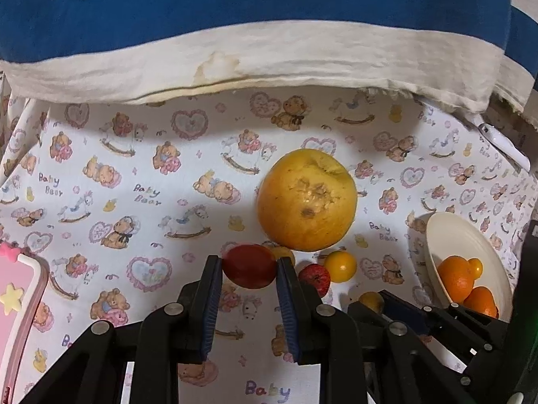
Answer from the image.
Q: To tow the bowl seen at column 450, row 235 further from the centre of the photo, which side of it should the rope be tied to, left or right?
A: Right
Q: If the robot was trying to centre the bowl seen at column 450, row 235, did its aim overshoot to the left?
A: Yes
Q: If I flick the baby-bear print cloth seen at column 123, row 198 sideways toward whichever left-or-right border of the image is closest, does it go right or left?
A: Left
